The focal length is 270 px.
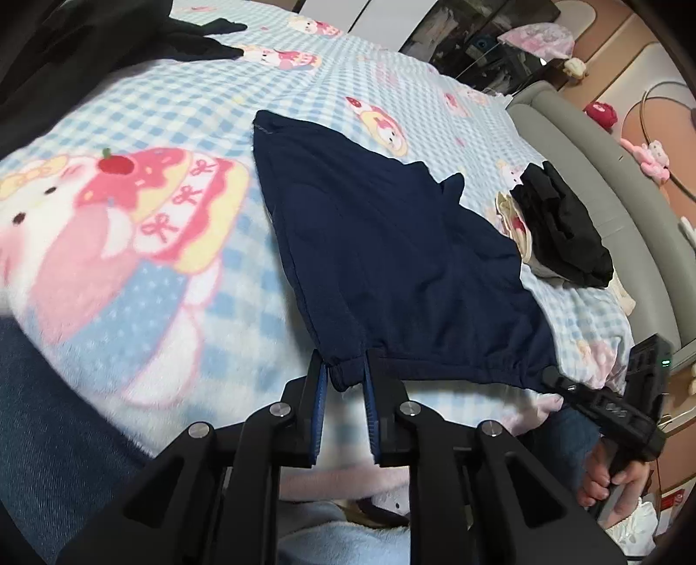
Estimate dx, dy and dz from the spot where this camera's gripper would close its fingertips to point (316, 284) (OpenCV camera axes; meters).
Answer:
(-0.013, -0.037, 0.019)

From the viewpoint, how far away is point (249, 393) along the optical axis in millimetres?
114

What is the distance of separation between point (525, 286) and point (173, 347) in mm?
409

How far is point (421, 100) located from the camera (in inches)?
21.22

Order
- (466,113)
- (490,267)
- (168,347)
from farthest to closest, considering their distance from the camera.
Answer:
(466,113) → (490,267) → (168,347)

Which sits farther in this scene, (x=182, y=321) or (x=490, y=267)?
(x=490, y=267)

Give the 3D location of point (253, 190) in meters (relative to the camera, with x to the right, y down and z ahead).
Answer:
(-0.063, -0.071, 0.177)

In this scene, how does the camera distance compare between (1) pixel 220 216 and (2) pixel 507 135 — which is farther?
(2) pixel 507 135

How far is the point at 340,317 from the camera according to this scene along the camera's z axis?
141mm

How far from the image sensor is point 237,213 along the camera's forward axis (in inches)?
6.31

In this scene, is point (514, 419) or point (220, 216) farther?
point (514, 419)

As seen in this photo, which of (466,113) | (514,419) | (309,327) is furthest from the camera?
(466,113)

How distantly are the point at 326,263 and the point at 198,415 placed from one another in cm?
11.1

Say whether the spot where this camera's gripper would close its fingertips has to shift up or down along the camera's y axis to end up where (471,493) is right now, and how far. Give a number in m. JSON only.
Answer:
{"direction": "down", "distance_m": 0.022}

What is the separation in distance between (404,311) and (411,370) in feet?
0.139

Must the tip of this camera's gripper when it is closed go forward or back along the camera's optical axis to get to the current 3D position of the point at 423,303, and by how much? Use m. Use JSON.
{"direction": "forward", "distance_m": 0.065}

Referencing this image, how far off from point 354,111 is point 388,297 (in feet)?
0.999

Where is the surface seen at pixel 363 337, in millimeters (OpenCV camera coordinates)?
(13, 29, 155)

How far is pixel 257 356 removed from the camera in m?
0.125

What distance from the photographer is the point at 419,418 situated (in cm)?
7.1

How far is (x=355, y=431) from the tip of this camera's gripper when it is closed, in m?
0.051

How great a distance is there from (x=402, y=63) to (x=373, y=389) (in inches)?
41.72

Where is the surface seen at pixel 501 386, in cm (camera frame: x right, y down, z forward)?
(15.6, 9.5, 21.7)

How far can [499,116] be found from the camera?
2.607ft

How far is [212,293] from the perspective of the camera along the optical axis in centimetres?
12.3

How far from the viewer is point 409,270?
0.206 metres

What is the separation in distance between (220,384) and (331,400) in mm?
66
